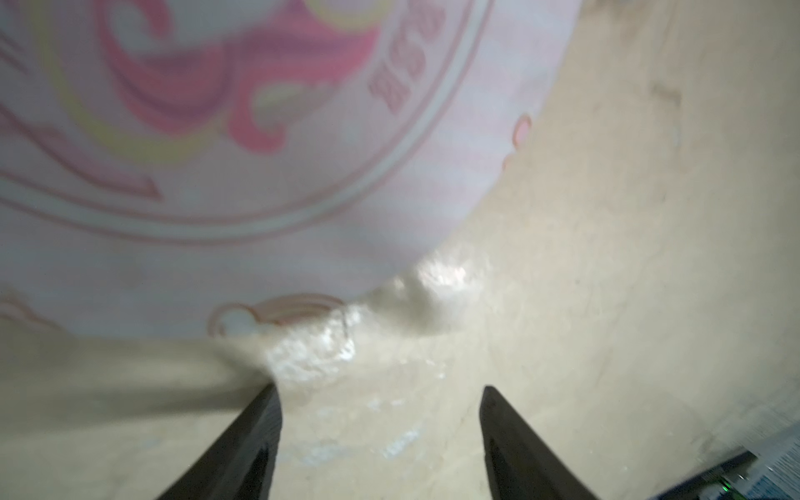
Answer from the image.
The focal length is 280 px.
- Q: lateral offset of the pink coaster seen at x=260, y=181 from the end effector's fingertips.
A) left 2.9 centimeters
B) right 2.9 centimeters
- A)
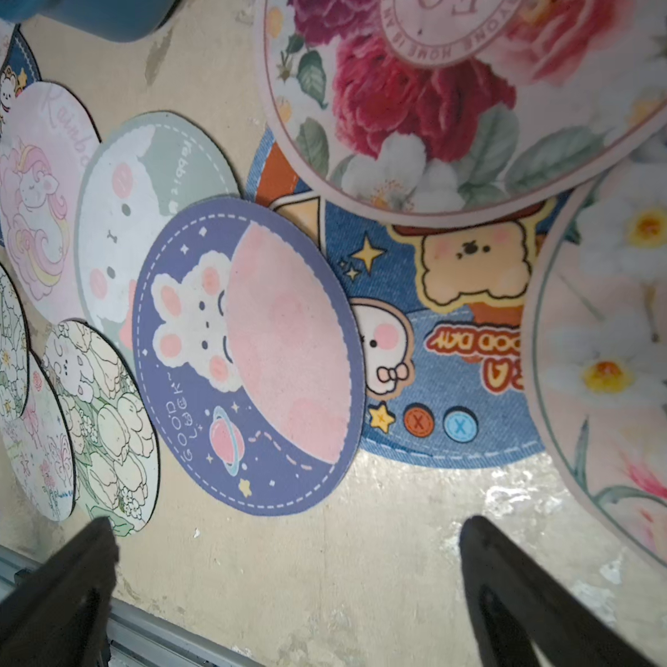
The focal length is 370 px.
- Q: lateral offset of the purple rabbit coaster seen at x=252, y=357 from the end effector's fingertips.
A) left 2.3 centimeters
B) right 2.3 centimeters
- A)
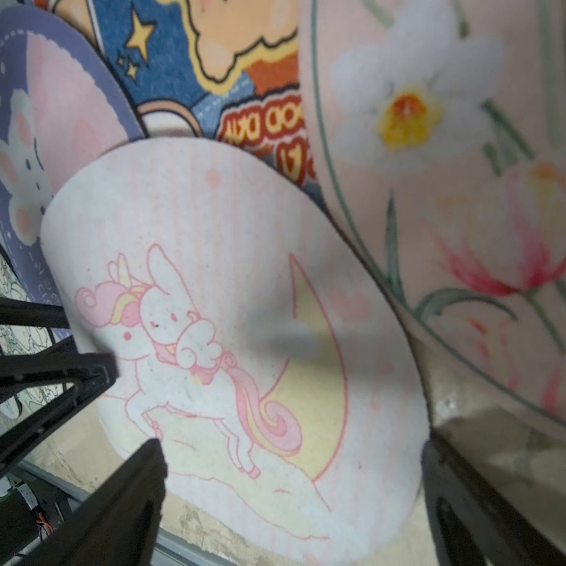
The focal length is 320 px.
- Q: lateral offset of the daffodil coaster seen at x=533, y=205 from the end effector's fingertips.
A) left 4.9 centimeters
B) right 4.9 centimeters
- B)
